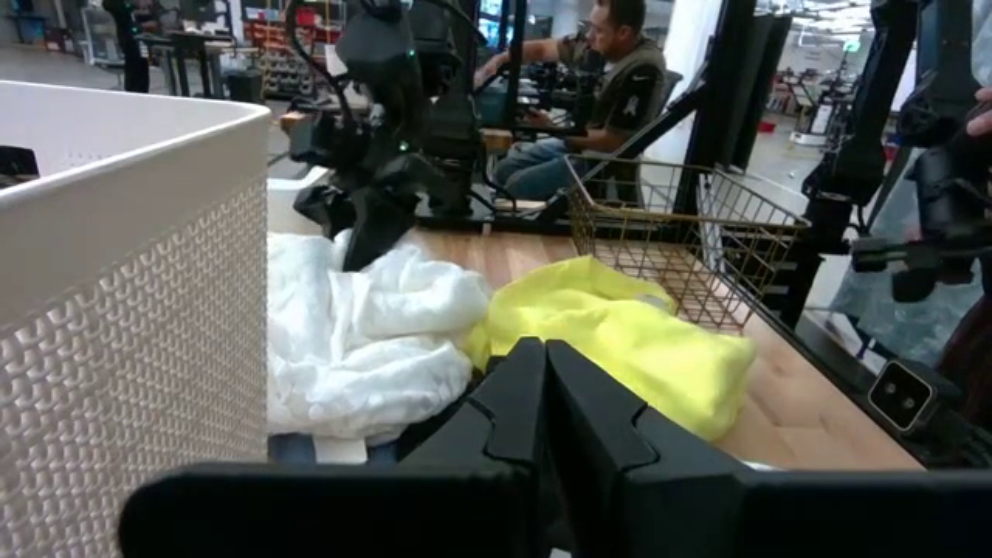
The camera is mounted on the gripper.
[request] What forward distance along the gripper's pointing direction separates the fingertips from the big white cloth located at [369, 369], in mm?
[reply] 204 millimeters
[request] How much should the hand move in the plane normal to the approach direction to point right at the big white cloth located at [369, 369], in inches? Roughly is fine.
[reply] Left 4 inches / down 5 inches
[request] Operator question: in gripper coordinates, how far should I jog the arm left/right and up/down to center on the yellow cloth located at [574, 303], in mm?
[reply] Right 53 millimeters / down 107 millimeters
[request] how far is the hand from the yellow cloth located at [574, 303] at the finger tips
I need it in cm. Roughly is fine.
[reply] 32 centimeters
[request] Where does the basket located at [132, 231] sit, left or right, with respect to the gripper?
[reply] Left
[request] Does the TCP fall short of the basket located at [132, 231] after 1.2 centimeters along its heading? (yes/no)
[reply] Yes
